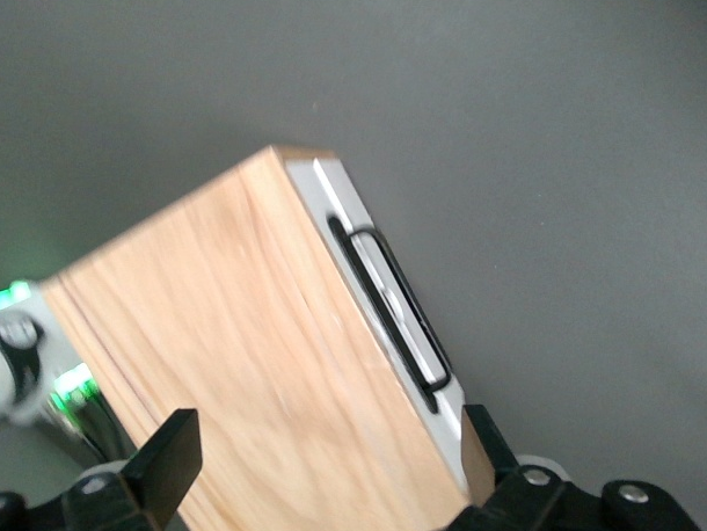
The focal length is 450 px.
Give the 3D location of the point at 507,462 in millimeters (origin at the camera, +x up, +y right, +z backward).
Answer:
(-51, 40, -115)

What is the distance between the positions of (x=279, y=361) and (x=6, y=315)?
417 millimetres

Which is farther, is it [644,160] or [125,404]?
[644,160]

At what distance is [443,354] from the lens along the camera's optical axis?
0.403 meters

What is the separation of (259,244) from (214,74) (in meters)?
0.300

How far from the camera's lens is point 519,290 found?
0.534m

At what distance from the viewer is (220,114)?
1.814 feet

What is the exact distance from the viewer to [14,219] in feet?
2.108

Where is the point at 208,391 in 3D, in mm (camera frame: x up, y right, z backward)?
(-111, -128, -396)

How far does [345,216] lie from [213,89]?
0.842 ft

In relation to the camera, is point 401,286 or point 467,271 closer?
point 401,286

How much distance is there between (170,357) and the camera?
0.395 metres

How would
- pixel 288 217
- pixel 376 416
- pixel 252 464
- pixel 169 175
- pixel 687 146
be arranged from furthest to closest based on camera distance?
pixel 169 175 > pixel 687 146 > pixel 252 464 > pixel 376 416 > pixel 288 217

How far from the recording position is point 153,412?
412mm

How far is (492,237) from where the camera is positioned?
0.526 metres

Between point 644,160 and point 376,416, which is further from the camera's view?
point 644,160

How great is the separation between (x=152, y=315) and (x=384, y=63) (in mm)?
362

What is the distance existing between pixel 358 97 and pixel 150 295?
31.4 cm

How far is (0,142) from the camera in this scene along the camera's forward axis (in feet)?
2.026

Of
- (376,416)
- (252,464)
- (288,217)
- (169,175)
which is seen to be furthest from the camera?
(169,175)

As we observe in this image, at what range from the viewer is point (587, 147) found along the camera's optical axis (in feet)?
1.595

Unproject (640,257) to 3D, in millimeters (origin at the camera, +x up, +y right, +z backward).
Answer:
(9, 326, -501)

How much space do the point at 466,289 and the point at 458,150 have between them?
0.166 m
